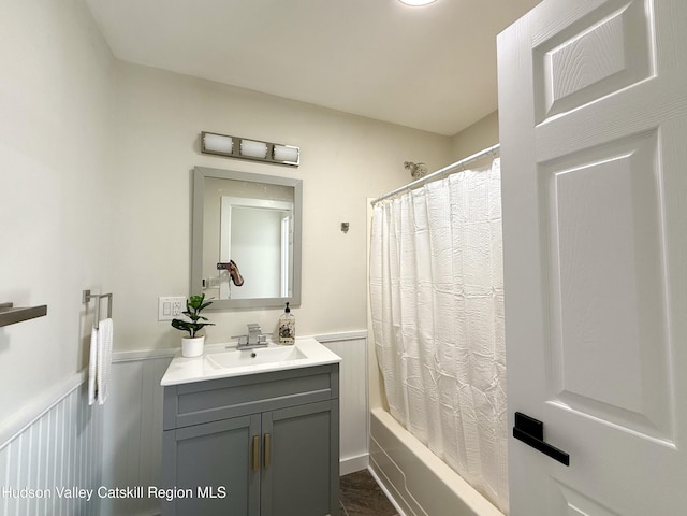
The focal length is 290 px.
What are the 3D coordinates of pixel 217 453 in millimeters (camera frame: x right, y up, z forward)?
(-560, -865, 1308)

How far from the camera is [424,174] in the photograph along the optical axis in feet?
7.64

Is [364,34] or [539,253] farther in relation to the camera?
[364,34]

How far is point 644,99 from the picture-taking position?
607mm

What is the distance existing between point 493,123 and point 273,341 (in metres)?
2.12

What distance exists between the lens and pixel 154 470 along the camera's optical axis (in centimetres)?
157

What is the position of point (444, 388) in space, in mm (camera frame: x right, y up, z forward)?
(525, -675, 1525)

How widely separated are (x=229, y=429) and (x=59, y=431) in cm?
60

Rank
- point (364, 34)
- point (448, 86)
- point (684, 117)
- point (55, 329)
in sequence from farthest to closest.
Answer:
point (448, 86) → point (364, 34) → point (55, 329) → point (684, 117)

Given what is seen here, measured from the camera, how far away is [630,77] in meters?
0.63

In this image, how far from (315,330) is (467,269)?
1.06 metres

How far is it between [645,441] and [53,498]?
1.78 meters

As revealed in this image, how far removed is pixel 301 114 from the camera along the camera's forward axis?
1981 millimetres

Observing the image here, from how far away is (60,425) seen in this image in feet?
3.60

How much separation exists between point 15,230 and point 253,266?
1.06 metres

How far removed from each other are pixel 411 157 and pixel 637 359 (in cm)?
201

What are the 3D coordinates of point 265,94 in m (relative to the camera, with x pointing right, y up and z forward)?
(-0.50, 1.05, 1.89)

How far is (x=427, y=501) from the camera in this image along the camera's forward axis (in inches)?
59.1

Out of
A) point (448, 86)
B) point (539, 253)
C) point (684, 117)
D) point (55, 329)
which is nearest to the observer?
point (684, 117)

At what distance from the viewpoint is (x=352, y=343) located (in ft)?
6.84

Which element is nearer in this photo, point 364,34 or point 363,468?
point 364,34

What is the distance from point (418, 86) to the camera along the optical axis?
1.81 metres

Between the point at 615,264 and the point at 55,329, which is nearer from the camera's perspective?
the point at 615,264
